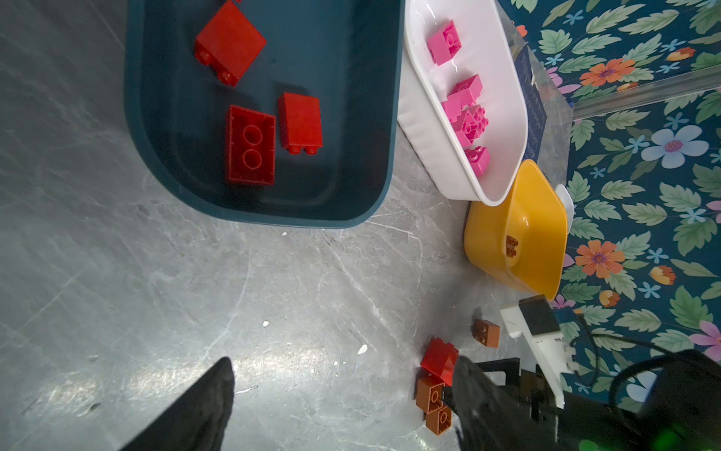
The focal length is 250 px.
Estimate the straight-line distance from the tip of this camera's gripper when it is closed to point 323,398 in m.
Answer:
0.191

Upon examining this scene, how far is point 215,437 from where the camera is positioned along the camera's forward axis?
83mm

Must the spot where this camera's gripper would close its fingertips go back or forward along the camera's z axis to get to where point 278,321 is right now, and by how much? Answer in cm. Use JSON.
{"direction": "forward", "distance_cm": 12.6}

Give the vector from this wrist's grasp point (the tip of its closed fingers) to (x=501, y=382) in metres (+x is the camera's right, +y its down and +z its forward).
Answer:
(0.049, -0.003, -0.013)

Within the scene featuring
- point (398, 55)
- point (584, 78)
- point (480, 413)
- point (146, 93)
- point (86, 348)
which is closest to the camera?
point (480, 413)

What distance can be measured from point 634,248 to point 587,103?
1.180ft

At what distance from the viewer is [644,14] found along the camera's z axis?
43.7cm

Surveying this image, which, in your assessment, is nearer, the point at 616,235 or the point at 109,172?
the point at 109,172

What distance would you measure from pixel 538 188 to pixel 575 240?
39.7 centimetres

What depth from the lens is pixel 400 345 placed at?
0.311 metres

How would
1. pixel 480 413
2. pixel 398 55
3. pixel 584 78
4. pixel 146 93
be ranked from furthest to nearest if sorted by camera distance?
pixel 584 78
pixel 398 55
pixel 146 93
pixel 480 413

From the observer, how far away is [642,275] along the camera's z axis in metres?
0.567

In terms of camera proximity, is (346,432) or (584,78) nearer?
(346,432)

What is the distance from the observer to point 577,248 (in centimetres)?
66.0

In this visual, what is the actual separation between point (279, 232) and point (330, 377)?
14.8 centimetres

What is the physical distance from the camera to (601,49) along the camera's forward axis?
51.1 cm

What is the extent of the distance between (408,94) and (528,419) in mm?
245

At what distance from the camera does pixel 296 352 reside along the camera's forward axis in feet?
0.759

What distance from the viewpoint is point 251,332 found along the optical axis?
20.8 cm

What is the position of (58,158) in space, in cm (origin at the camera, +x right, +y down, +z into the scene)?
(-16.6, -3.6, 14.3)

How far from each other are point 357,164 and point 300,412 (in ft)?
0.728

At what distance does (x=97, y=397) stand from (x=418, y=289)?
0.301 m

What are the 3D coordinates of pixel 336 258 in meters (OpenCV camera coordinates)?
(-0.014, 0.030, 0.253)

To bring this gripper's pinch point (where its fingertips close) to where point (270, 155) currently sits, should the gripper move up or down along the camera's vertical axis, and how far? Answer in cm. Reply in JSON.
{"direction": "up", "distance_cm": 10.0}

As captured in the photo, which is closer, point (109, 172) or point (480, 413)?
point (480, 413)

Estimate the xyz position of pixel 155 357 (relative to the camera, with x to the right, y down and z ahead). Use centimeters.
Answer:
(-13.3, 8.3, 17.1)

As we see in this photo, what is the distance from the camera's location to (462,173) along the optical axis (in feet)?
0.916
